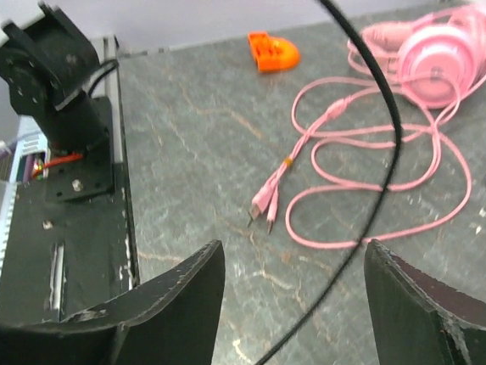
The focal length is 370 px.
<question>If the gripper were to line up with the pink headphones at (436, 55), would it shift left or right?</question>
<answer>right</answer>
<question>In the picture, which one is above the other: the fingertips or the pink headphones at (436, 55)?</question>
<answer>the pink headphones at (436, 55)</answer>
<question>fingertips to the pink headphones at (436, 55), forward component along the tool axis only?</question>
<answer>13.6 inches</answer>
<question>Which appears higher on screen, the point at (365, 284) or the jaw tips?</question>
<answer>the jaw tips</answer>
